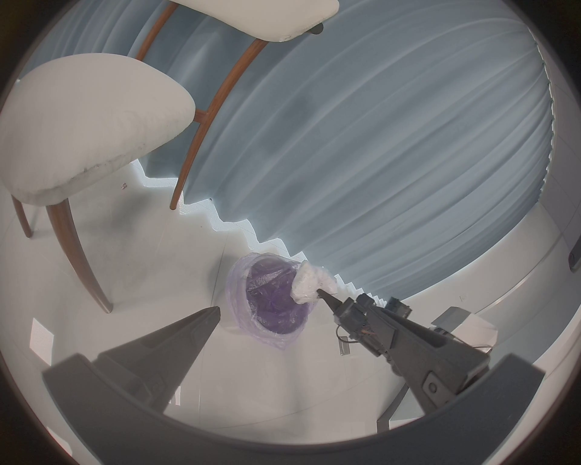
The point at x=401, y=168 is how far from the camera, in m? Around 0.553 metres
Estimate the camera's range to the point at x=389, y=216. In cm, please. Around 72.3 centimetres
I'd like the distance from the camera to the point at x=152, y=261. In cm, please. Around 38.9 centimetres
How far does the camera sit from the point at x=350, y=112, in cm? Around 40.9 centimetres
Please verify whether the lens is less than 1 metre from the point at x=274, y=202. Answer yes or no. Yes
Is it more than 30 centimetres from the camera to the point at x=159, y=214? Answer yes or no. Yes
